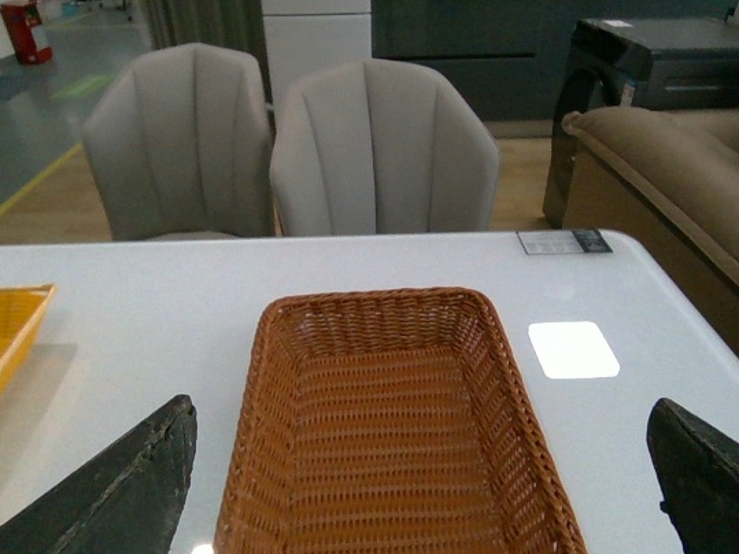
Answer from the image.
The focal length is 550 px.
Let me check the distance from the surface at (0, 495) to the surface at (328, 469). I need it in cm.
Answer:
Estimated: 28.8cm.
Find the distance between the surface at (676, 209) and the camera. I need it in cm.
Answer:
It's 114.5cm away.
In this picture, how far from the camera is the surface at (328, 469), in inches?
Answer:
Maybe 18.5in.
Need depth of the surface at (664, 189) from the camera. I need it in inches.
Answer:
The camera is 47.2in from the surface at (664, 189).
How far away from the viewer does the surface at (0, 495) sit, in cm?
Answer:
It's about 47.3cm away.
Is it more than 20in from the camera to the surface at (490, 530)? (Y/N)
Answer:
N
